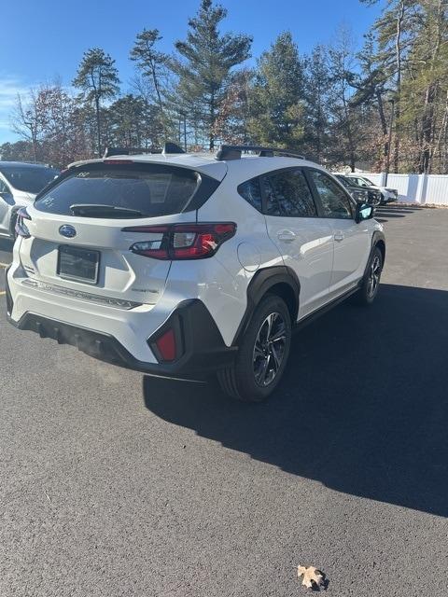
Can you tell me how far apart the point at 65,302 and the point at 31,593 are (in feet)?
5.48

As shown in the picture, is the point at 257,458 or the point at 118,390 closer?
the point at 257,458

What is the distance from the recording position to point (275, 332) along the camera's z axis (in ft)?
11.8

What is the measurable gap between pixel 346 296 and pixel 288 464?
2629 millimetres

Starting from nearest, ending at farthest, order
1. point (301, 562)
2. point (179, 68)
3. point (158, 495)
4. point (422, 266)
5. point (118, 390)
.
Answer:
1. point (301, 562)
2. point (158, 495)
3. point (118, 390)
4. point (422, 266)
5. point (179, 68)

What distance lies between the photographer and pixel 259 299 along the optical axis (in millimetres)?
3158

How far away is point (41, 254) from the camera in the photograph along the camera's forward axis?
10.8 ft

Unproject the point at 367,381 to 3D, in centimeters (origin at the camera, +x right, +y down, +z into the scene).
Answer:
(120, 69, 393)

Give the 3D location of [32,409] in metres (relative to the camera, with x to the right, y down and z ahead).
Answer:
(-1.38, 0.80, 3.37)

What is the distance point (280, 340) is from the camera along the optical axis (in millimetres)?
3658

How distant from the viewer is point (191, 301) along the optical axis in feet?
8.93

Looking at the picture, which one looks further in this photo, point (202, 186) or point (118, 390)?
point (118, 390)

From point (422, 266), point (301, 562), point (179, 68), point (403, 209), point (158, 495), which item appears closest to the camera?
point (301, 562)

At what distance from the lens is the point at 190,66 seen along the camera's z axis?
113 ft

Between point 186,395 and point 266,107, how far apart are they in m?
31.9

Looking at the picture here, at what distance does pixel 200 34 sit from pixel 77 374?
35.9 metres

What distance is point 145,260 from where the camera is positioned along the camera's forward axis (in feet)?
9.11

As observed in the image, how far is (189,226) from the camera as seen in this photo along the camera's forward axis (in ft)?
9.06

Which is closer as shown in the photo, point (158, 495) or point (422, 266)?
point (158, 495)

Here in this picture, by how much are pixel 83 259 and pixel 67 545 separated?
1.64 metres

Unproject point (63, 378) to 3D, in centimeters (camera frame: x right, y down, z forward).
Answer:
(-132, 66, 385)

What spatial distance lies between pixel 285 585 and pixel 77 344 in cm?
186

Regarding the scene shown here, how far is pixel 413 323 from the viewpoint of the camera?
5438mm
